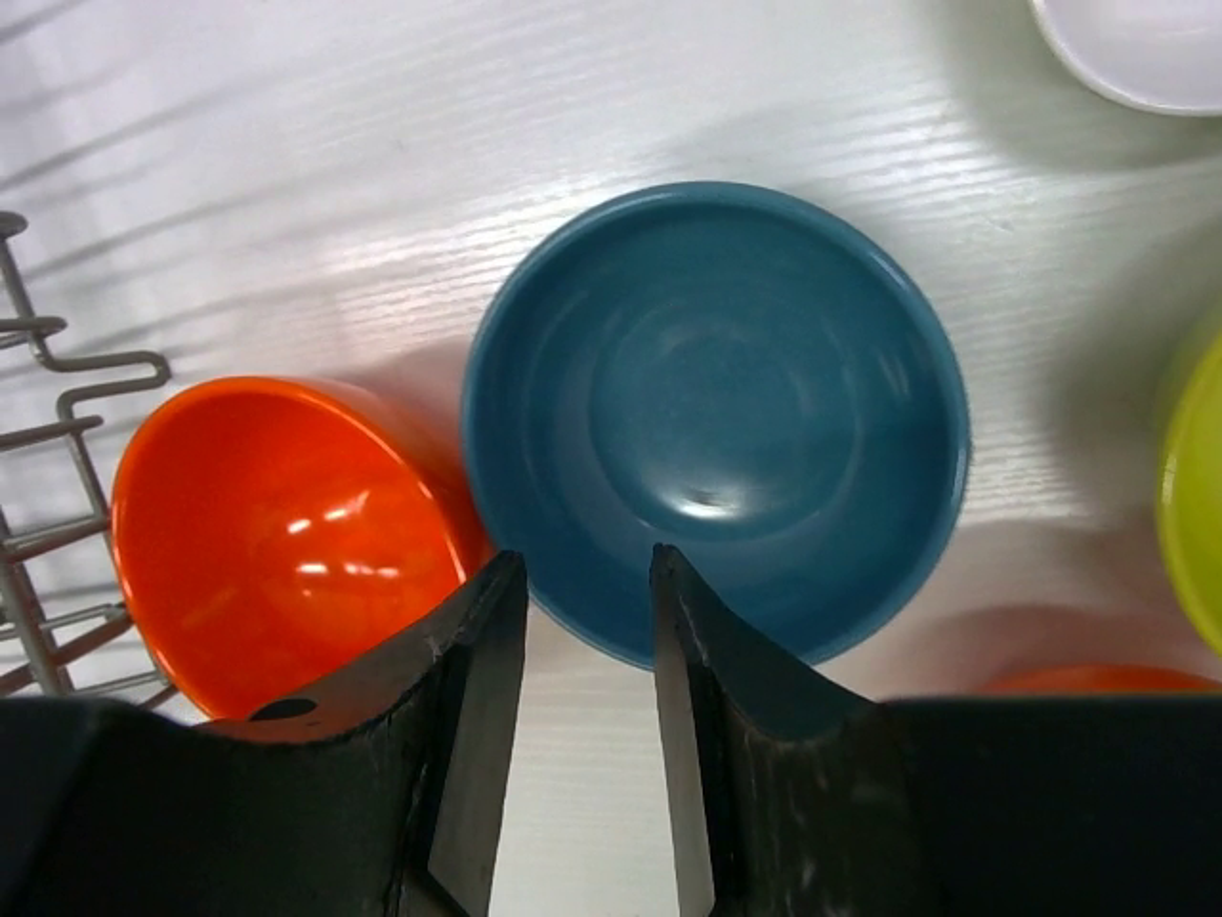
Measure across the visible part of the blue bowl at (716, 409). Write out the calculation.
Real size ≈ 11.4 cm
Edge pixels: (462, 433), (968, 415)
Size in pixels = √((968 − 462)² + (433 − 415)²) = 506 px
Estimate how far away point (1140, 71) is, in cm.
15.1
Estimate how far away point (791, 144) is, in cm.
18.8
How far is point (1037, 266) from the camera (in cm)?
18.1
